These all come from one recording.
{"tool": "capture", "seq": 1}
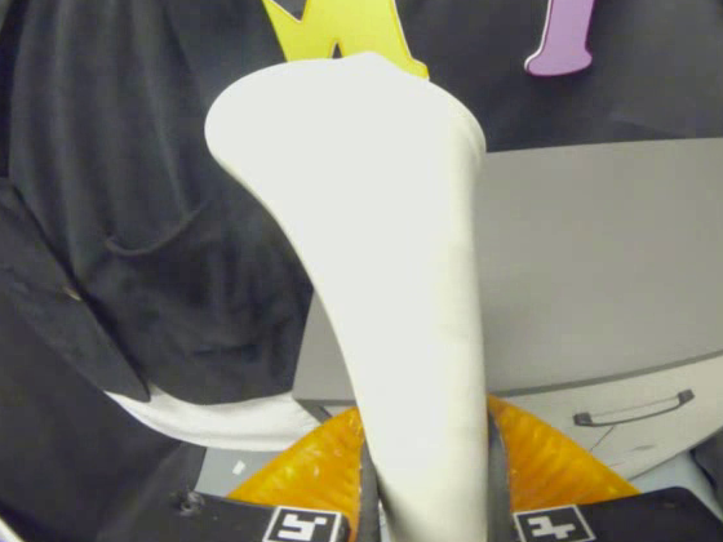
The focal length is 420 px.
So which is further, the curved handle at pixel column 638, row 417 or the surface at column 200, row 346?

the surface at column 200, row 346

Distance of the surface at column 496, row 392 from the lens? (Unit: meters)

about 0.258 m

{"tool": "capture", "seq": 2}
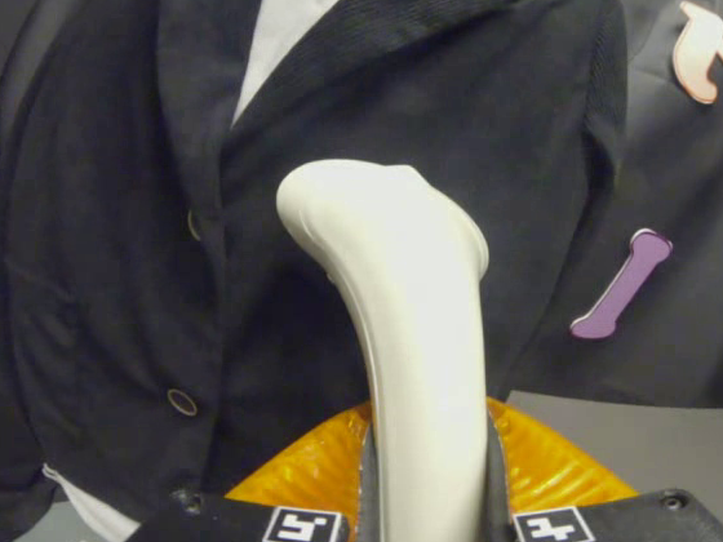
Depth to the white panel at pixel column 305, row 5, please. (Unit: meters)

about 0.198 m

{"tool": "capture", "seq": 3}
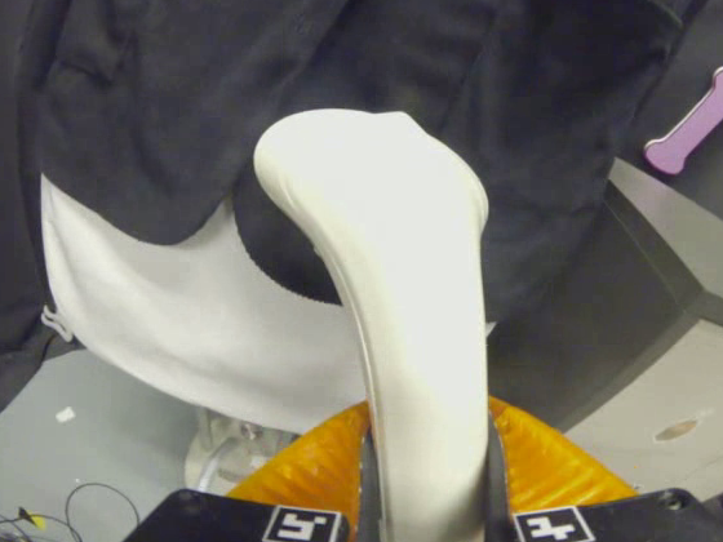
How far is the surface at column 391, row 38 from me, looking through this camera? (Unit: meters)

about 0.164 m

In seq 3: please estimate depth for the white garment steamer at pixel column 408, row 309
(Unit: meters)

about 0.113 m

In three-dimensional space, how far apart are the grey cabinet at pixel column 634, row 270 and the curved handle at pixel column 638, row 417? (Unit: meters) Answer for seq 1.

about 0.154 m

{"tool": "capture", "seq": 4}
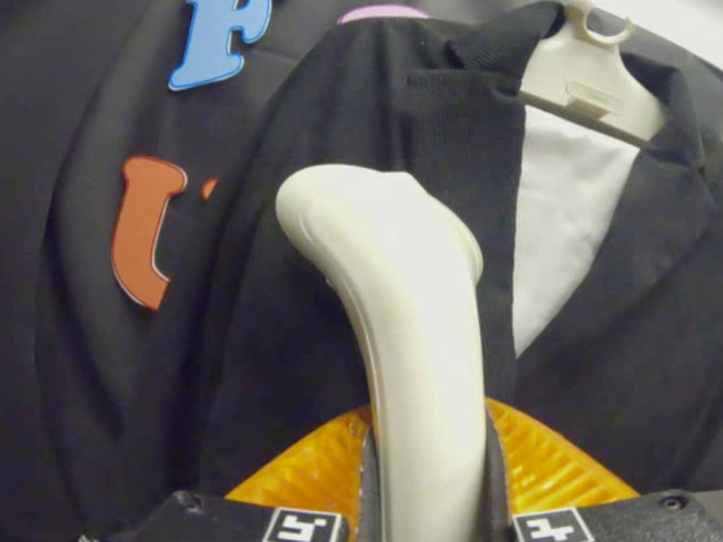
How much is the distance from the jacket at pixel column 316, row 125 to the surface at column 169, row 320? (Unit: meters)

about 0.175 m

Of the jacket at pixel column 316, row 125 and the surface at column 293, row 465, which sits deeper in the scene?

the jacket at pixel column 316, row 125

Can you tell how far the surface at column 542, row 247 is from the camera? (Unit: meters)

about 0.223 m

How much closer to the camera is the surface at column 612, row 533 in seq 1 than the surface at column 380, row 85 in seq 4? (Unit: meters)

0.198 m

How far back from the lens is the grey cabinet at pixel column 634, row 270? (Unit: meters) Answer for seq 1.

about 0.297 m

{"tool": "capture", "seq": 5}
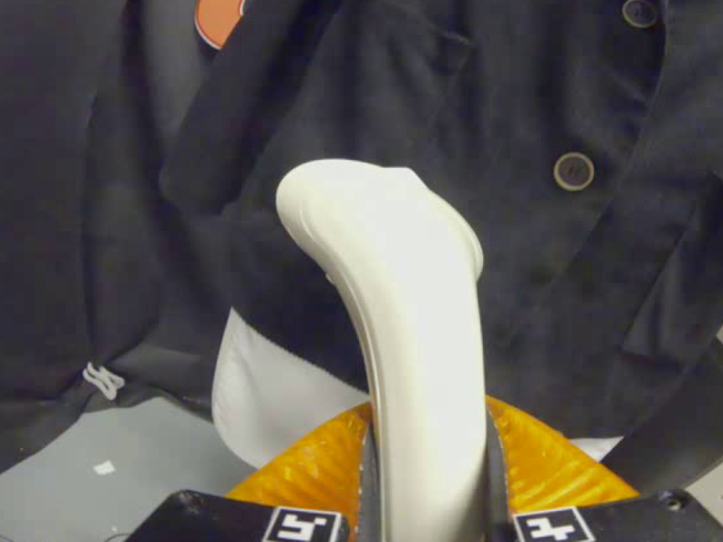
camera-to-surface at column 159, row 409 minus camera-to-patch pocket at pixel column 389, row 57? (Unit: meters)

about 1.027 m

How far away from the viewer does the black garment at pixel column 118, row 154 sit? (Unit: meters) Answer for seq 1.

about 0.255 m

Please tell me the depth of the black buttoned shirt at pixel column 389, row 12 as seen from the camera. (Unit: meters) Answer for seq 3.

about 0.156 m

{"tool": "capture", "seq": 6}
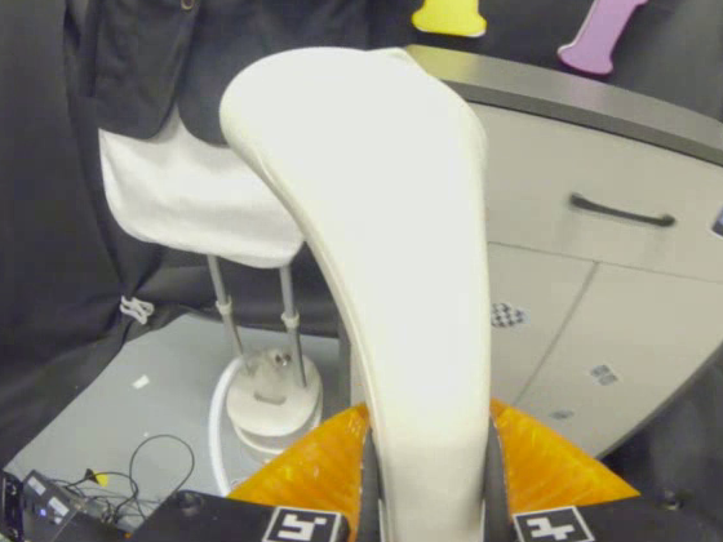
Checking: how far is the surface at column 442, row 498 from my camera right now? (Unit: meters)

about 0.099 m

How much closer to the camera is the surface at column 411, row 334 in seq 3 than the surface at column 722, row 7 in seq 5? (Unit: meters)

0.029 m

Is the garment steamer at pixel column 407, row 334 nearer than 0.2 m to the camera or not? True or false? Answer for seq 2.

true

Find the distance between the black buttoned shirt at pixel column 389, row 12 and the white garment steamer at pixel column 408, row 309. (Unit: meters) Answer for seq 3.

about 0.150 m

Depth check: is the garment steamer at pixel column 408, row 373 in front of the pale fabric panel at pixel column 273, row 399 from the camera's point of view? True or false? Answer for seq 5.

true

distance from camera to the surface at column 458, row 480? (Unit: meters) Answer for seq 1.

about 0.098 m

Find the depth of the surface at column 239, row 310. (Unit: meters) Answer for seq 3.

about 0.252 m

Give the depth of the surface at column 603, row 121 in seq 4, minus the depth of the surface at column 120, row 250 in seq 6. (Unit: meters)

-1.097 m

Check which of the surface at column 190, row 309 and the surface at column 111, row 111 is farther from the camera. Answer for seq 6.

the surface at column 190, row 309

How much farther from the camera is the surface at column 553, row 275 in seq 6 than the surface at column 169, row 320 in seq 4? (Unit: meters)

0.113 m

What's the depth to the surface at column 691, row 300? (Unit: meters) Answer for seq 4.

about 0.215 m

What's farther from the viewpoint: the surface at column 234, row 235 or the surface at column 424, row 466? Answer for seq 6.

the surface at column 234, row 235

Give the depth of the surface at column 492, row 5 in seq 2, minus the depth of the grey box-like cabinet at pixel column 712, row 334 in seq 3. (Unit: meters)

0.028 m

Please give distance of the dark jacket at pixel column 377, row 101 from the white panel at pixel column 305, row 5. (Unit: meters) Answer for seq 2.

about 0.085 m

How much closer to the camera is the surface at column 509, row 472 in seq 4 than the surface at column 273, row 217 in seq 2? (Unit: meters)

0.125 m

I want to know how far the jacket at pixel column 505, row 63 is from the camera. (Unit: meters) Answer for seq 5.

about 0.188 m

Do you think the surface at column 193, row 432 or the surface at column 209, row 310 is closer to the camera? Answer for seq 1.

the surface at column 209, row 310

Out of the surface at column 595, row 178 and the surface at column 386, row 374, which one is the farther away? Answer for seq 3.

the surface at column 595, row 178

